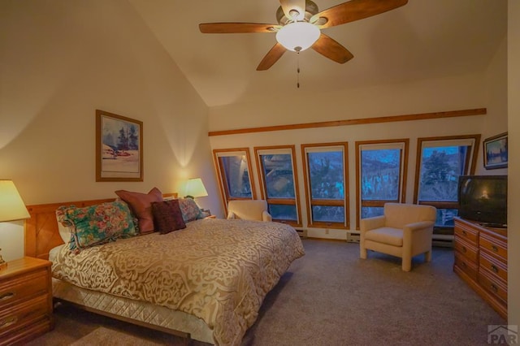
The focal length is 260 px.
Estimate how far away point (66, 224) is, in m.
2.367
